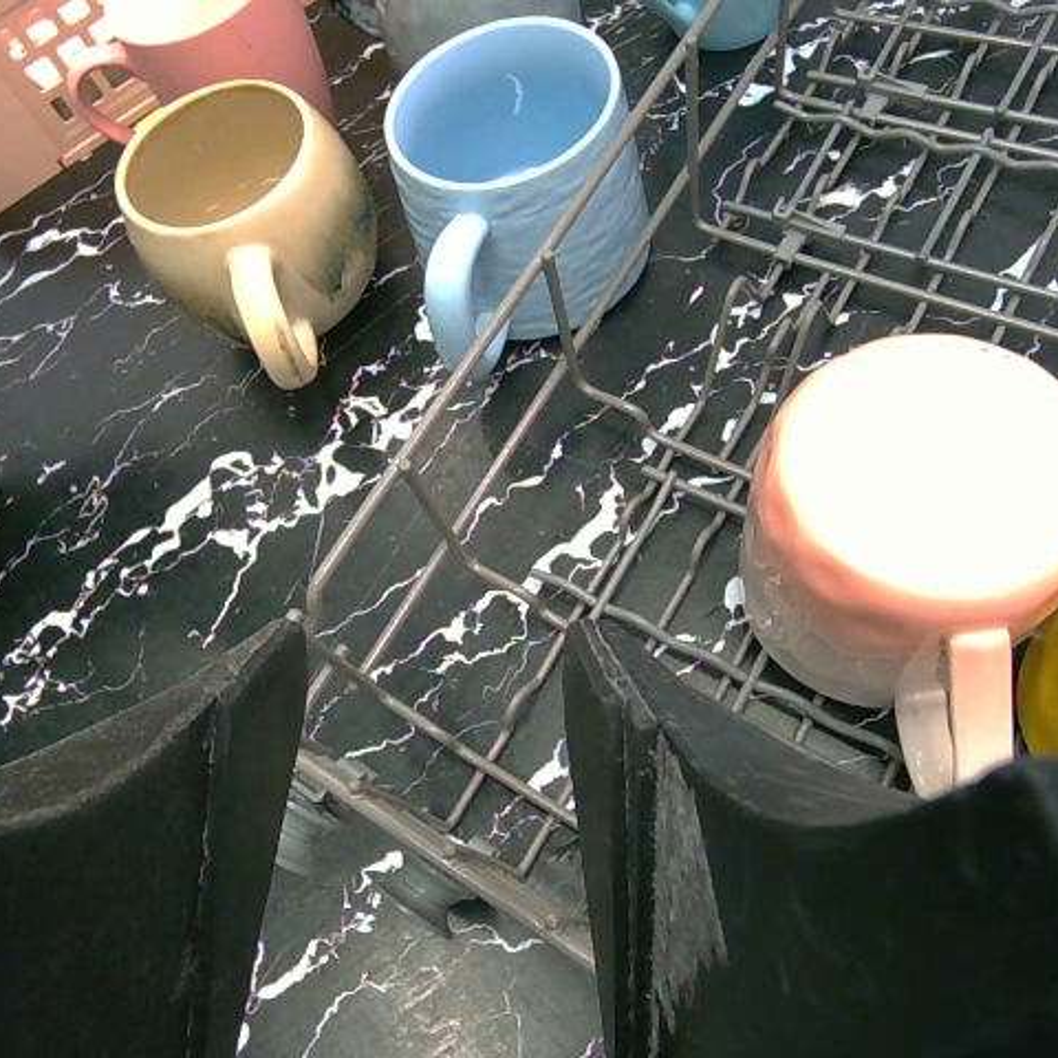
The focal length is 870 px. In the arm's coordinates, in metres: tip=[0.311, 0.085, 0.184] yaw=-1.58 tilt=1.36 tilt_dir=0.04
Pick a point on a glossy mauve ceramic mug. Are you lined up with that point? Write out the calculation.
Glossy mauve ceramic mug: at (933, 483)
Going straight down, the gripper lands at: (559, 804)
Gap right in the image ≈ 0.107 m
Gap up in the image ≈ 0.052 m
Image right, in the arm's axes = (cos(yaw), sin(yaw)) = (cos(-1.58), sin(-1.58)) = (-0.009, -1.000)
Image up, in the arm's axes = (-sin(yaw), cos(yaw)) = (1.000, -0.009)
Move = gap right * image right + gap up * image up = 0.107 * (-0.009, -1.000) + 0.052 * (1.000, -0.009) = (0.051, -0.107) m
Goal = tip + move = (0.311, 0.085) + (0.051, -0.107) = (0.362, -0.022) m
Distance to move = sqrt(0.051^2 + (-0.107)^2) = 0.119 m
Lined up (within 0.02 m)? 0.119 >= 0.02, so no
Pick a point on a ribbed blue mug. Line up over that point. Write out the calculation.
Ribbed blue mug: at (508, 115)
Going straight down, the gripper lands at: (559, 804)
Gap right in the image ≈ 0.000 m
Gap up in the image ≈ 0.272 m
Image right, in the arm's axes = (cos(yaw), sin(yaw)) = (cos(-1.58), sin(-1.58)) = (-0.009, -1.000)
Image up, in the arm's axes = (-sin(yaw), cos(yaw)) = (1.000, -0.009)
Move = gap right * image right + gap up * image up = 0.000 * (-0.009, -1.000) + 0.272 * (1.000, -0.009) = (0.272, -0.002) m
Goal = tip + move = (0.311, 0.085) + (0.272, -0.002) = (0.583, 0.083) m
Distance to move = sqrt(0.272^2 + (-0.002)^2) = 0.272 m
Already lined up (within 0.02 m)? 0.272 >= 0.02, so no
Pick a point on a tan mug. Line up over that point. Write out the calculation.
Tan mug: at (296, 208)
Going straight down, the gripper lands at: (559, 804)
Gap right in the image ≈ -0.080 m
Gap up in the image ≈ 0.212 m
Image right, in the arm's axes = (cos(yaw), sin(yaw)) = (cos(-1.58), sin(-1.58)) = (-0.009, -1.000)
Image up, in the arm's axes = (-sin(yaw), cos(yaw)) = (1.000, -0.009)
Move = gap right * image right + gap up * image up = -0.080 * (-0.009, -1.000) + 0.212 * (1.000, -0.009) = (0.213, 0.078) m
Goal = tip + move = (0.311, 0.085) + (0.213, 0.078) = (0.524, 0.163) m
Distance to move = sqrt(0.213^2 + 0.078^2) = 0.227 m
Already lined up (within 0.02 m)? 0.227 >= 0.02, so no
